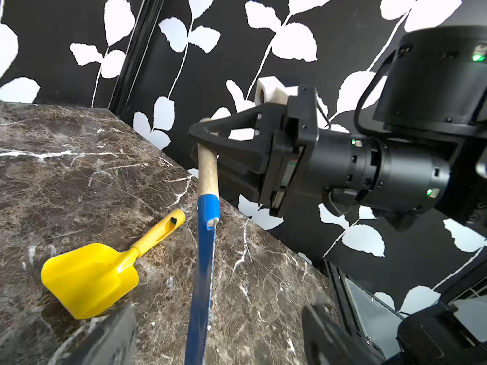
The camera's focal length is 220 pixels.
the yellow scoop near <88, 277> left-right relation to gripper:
left
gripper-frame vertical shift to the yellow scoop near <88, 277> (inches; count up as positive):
-3.3
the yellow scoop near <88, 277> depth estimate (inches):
8.6
